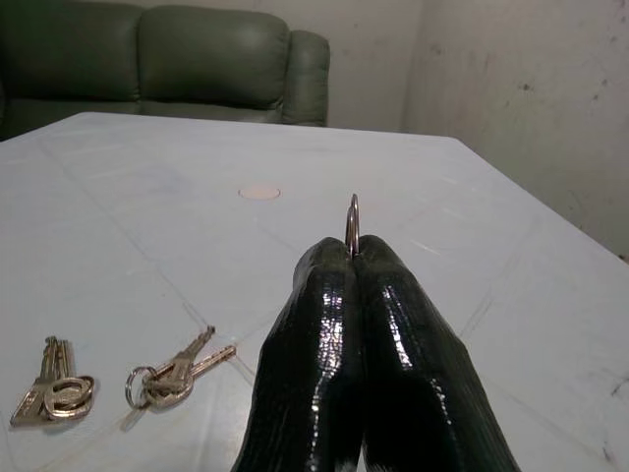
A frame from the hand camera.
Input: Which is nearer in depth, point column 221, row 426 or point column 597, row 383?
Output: point column 221, row 426
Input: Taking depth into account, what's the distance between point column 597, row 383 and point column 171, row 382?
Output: 251 mm
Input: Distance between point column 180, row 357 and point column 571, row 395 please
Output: 229 mm
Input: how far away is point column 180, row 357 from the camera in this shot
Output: 231 mm
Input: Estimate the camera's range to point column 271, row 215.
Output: 419 mm
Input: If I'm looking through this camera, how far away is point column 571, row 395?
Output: 233 mm
